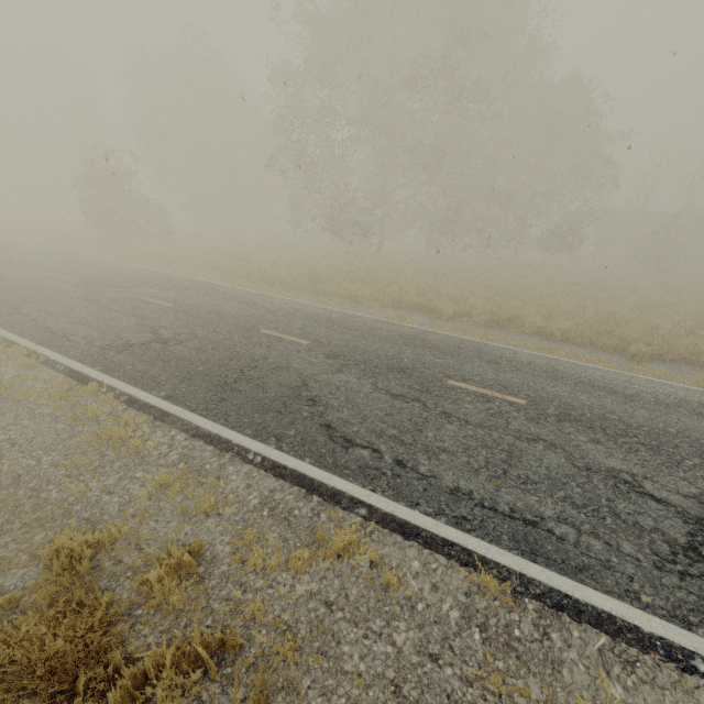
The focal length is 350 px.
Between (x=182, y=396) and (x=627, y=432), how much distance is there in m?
7.72

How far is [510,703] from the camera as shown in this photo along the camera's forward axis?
275cm

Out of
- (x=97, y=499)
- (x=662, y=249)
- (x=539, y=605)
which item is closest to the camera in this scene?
(x=539, y=605)

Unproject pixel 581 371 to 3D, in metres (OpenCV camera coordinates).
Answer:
(5.62, 0.47, 8.63)

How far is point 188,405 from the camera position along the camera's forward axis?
5.96 meters

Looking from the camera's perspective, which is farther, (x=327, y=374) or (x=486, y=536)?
(x=327, y=374)

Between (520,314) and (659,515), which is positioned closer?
(659,515)

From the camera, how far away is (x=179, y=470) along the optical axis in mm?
4789

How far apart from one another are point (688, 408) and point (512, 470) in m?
5.07

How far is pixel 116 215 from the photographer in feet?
70.9

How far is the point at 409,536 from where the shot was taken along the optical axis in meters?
4.01

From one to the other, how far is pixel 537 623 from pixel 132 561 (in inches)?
155

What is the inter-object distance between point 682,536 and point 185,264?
19.6 metres

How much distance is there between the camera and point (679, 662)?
9.95 feet

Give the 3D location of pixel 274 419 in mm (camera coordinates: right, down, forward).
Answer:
(-1261, 1100, 5723)

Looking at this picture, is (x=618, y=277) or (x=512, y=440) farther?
(x=618, y=277)

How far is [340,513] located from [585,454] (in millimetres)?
3882

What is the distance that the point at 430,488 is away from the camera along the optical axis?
4562 mm

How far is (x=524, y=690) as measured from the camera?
278cm

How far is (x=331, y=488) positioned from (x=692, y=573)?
3.96 metres

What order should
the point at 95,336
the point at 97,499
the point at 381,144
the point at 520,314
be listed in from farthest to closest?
the point at 381,144
the point at 520,314
the point at 95,336
the point at 97,499

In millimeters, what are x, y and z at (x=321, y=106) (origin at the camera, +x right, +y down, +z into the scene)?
(-1748, -14209, 20344)

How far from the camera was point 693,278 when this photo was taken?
28.2 metres
